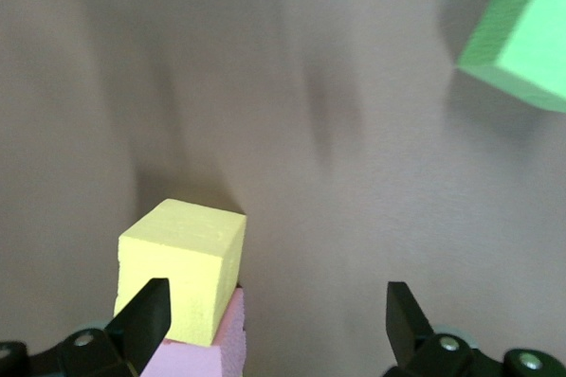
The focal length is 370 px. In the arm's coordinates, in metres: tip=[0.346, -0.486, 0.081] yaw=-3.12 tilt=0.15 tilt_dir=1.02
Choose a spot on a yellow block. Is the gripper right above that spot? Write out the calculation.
Yellow block: at (187, 242)
Spot straight below the gripper: (298, 223)
Error right in the picture ≈ -0.057 m
Error up in the picture ≈ 0.010 m (measured parallel to the ground, though from here the point appears below the landing spot)
Picture right, in the arm's axes = (cos(yaw), sin(yaw)) = (cos(-3.12), sin(-3.12)) = (-1.000, -0.022)
Picture up, in the arm's axes = (-sin(yaw), cos(yaw)) = (0.022, -1.000)
Move = error right · picture right + error up · picture up = -0.057 · (-1.000, -0.022) + 0.010 · (0.022, -1.000) = (0.057, -0.009) m
Target = tip + move = (0.346, -0.486) + (0.057, -0.009) = (0.403, -0.495) m
Length of the move = √(0.057² + (-0.009)²) = 0.058 m
Lined up (within 0.02 m)? 0.058 ≥ 0.02, so no
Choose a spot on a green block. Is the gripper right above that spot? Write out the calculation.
Green block: at (534, 47)
Spot straight below the gripper: (298, 223)
Error right in the picture ≈ 0.111 m
Error up in the picture ≈ 0.109 m
Picture right, in the arm's axes = (cos(yaw), sin(yaw)) = (cos(-3.12), sin(-3.12)) = (-1.000, -0.022)
Picture up, in the arm's axes = (-sin(yaw), cos(yaw)) = (0.022, -1.000)
Move = error right · picture right + error up · picture up = 0.111 · (-1.000, -0.022) + 0.109 · (0.022, -1.000) = (-0.109, -0.111) m
Target = tip + move = (0.346, -0.486) + (-0.109, -0.111) = (0.237, -0.597) m
Length of the move = √((-0.109)² + (-0.111)²) = 0.156 m
Lined up (within 0.02 m)? 0.156 ≥ 0.02, so no
